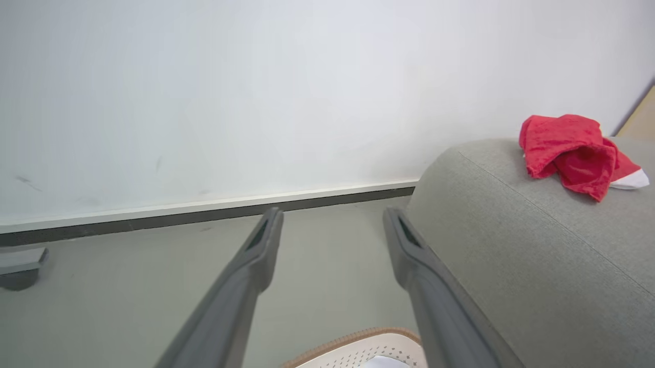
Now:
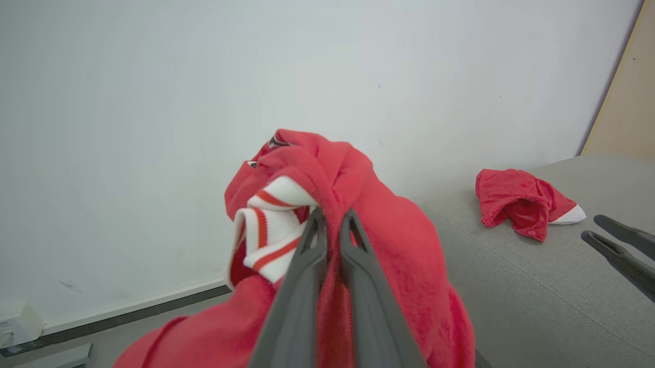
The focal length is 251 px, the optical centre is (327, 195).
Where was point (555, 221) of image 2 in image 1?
[615, 182]
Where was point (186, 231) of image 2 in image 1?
[166, 136]
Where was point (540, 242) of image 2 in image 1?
[596, 202]
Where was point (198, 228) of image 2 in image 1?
[182, 136]
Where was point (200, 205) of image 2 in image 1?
[187, 107]
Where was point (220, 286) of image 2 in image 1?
[202, 211]
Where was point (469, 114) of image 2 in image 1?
[517, 62]
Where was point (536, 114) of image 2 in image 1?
[585, 83]
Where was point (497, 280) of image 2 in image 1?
[534, 239]
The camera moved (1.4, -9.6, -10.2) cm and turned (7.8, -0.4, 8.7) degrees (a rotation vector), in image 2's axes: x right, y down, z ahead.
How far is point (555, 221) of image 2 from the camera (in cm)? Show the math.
Same point in image 1: (615, 182)
Lens distortion: too large to triangulate
Depth by eye ≈ 50.6 cm
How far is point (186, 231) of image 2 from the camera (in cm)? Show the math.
Same point in image 1: (166, 136)
Lens distortion: small
Corrected for the turn = (166, 136) rotated by (-7.8, 0.4, -8.7) degrees = (167, 195)
Disparity in y = 195 - 231 = -36 px
Pixels from centre = 195 - 195 = 0 px
Depth = (focal length * move down - pixels from centre * move ahead) / disparity = (251 * (-9.6) - 0 * (-10.2)) / (-36) = (-2409.6 - 0) / (-36) = -2409.6 / (-36) = 66.9 cm
